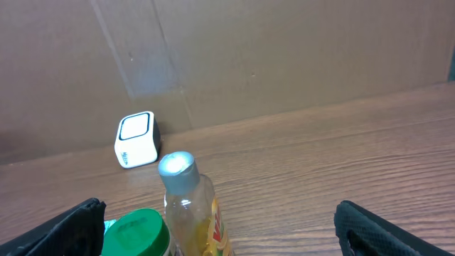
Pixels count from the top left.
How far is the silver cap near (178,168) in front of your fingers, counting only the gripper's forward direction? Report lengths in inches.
3.2 inches

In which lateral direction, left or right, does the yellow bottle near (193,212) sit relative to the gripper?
left

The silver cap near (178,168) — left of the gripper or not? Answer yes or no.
yes

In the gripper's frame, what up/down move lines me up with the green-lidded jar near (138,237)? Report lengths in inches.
down by 5.0 inches

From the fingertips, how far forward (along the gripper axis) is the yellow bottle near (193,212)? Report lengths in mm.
74 millimeters

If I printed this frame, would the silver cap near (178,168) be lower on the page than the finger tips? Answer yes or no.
no

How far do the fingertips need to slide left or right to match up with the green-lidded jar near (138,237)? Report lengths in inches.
left by 3.5 inches

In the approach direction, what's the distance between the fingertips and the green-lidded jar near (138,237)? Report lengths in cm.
9.3 centimeters

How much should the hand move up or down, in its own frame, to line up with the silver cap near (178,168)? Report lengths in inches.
down by 1.4 inches

